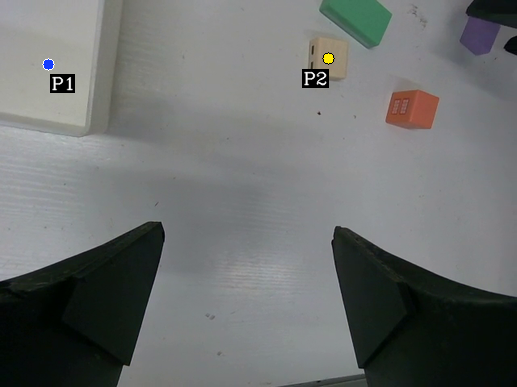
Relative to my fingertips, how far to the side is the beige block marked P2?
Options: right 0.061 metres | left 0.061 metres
right 0.061 metres
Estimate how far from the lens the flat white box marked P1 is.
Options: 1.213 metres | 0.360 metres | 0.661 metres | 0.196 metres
0.196 metres
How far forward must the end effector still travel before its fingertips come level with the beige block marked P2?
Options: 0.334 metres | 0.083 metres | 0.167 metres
0.167 metres
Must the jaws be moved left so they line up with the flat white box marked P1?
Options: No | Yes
Yes
